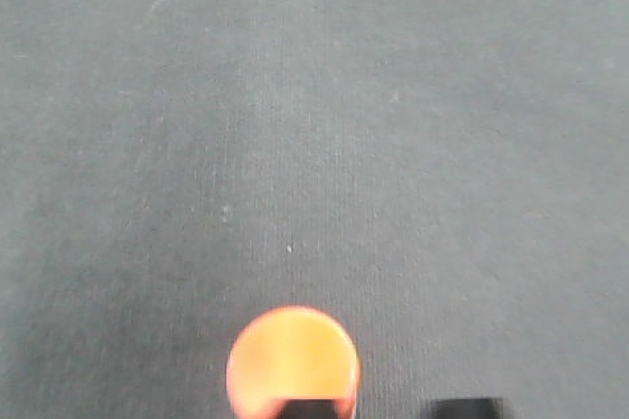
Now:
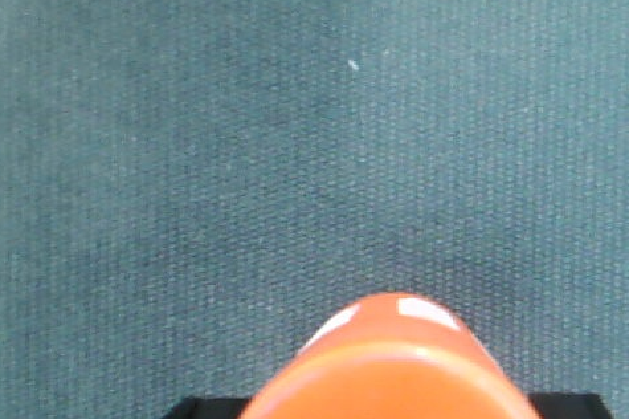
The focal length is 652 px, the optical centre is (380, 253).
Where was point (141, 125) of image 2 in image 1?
[202, 268]
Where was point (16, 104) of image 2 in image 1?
[136, 258]
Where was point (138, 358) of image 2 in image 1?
[191, 386]
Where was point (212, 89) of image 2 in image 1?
[240, 251]
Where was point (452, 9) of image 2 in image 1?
[357, 216]
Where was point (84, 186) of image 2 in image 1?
[169, 297]
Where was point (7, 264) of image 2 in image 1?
[121, 339]
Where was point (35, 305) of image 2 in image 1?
[134, 360]
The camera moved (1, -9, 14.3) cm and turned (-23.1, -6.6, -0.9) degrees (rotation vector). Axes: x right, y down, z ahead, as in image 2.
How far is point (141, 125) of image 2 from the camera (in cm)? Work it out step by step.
Match in image 1: (202, 268)
Lens distortion: small
With the camera's turn undone = (202, 268) rotated by (23.1, 6.6, 0.9) degrees = (273, -7)
Shift in x = 273 − 141 = 132 px
Pixels from centre = 273 − 380 = -107 px
Depth = (focal length × move right − pixels from centre × move ahead) / shift = (652 × 1 − (-107) × 14.3) / 132 = (652 − (-1530.1)) / 132 = 2182.1 / 132 = 16.5 cm
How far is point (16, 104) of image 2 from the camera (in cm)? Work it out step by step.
Match in image 1: (136, 258)
Lens distortion: small
With the camera's turn undone = (136, 258) rotated by (23.1, 6.6, 0.9) degrees = (205, -18)
Shift in x = 205 − 16 = 189 px
Pixels from centre = 205 − 380 = -175 px
Depth = (focal length × move right − pixels from centre × move ahead) / shift = (652 × 1 − (-175) × 14.3) / 189 = (652 − (-2502.5)) / 189 = 3154.5 / 189 = 16.7 cm
